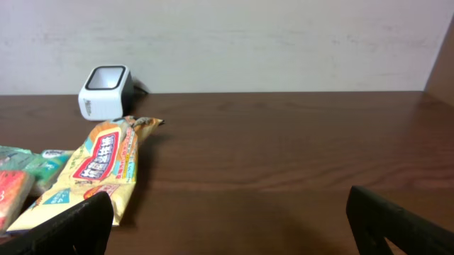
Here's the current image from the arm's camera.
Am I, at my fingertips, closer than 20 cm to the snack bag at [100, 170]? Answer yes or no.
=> No.
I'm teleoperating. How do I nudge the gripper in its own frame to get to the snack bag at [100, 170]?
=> Left 16.8 cm, then down 10.9 cm, then forward 18.1 cm.
